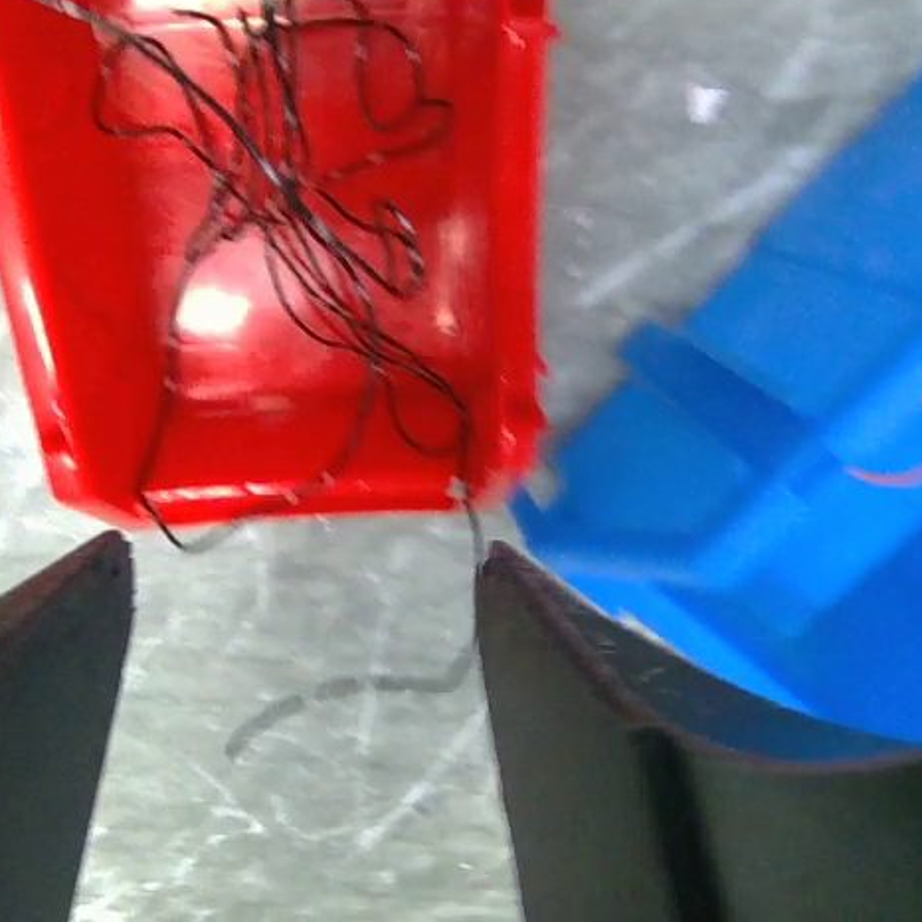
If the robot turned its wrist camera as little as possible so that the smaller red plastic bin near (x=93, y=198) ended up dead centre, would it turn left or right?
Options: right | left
left
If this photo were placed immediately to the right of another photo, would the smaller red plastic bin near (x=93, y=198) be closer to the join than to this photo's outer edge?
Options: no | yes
yes
